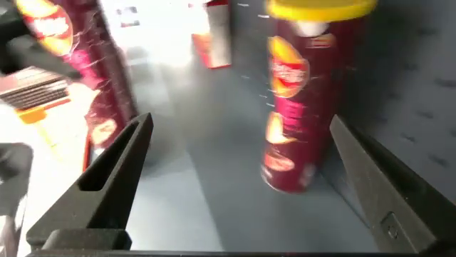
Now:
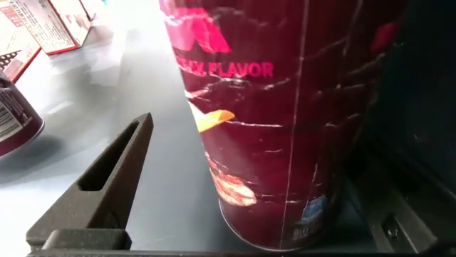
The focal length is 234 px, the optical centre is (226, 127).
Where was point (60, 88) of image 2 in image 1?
hidden
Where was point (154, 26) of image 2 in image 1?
[177, 66]
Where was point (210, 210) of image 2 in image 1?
[256, 177]
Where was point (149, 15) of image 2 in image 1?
[169, 56]
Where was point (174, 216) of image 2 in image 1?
[238, 182]
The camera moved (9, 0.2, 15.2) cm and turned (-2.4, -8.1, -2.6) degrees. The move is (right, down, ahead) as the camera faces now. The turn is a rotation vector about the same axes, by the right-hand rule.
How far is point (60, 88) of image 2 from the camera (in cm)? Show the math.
Match in image 1: hidden, so can't triangulate
Estimated depth ~ 28.1 cm
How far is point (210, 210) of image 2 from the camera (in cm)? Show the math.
Match in image 1: (256, 177)
Lens distortion: small
Without the rotation = (256, 177) rotated by (2.4, 8.1, 2.6) degrees = (288, 170)
Parallax in x = 288 - 210 = 78 px
Pixels from centre = 288 - 226 = 62 px
Depth = (focal length * move right - pixels from centre * move ahead) / parallax = (234 * 9 - 62 * 15.2) / 78 = (2106 - 942.4) / 78 = 1163.6 / 78 = 14.9 cm
